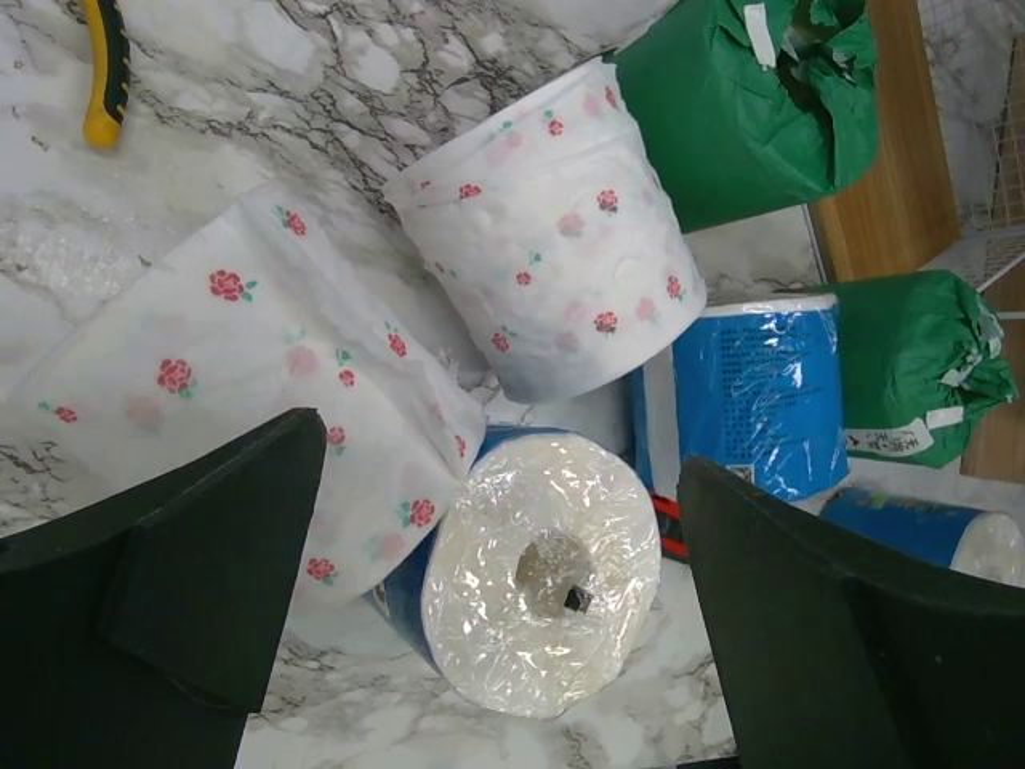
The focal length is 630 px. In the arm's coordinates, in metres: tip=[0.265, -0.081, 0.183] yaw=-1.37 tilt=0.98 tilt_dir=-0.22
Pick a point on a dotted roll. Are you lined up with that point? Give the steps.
Dotted roll: at (241, 385)
Going straight down, the gripper lands at: (404, 450)
Offset right in the image ≈ -0.048 m
Offset up in the image ≈ 0.021 m
Image right, in the arm's axes = (cos(yaw), sin(yaw)) = (cos(-1.37), sin(-1.37)) = (0.199, -0.980)
Image up, in the arm's axes = (-sin(yaw), cos(yaw)) = (0.980, 0.199)
Move = offset right · image right + offset up · image up = -0.048 · (0.199, -0.980) + 0.021 · (0.980, 0.199) = (0.011, 0.051) m
Target = tip + move = (0.265, -0.081) + (0.011, 0.051) = (0.276, -0.030) m
Distance to move = √(0.011² + 0.051²) = 0.052 m
Lined up (within 0.02 m)? 0.052 ≥ 0.02, so no
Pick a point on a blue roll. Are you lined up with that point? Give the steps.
Blue roll: at (542, 593)
Going straight down, the gripper lands at: (404, 450)
Offset right in the image ≈ 0.057 m
Offset up in the image ≈ -0.059 m
Image right, in the arm's axes = (cos(yaw), sin(yaw)) = (cos(-1.37), sin(-1.37)) = (0.199, -0.980)
Image up, in the arm's axes = (-sin(yaw), cos(yaw)) = (0.980, 0.199)
Move = offset right · image right + offset up · image up = 0.057 · (0.199, -0.980) + (-0.059) · (0.980, 0.199) = (-0.046, -0.068) m
Target = tip + move = (0.265, -0.081) + (-0.046, -0.068) = (0.219, -0.149) m
Distance to move = √((-0.046)² + (-0.068)²) = 0.082 m
Lined up (within 0.02 m)? 0.082 ≥ 0.02, so no
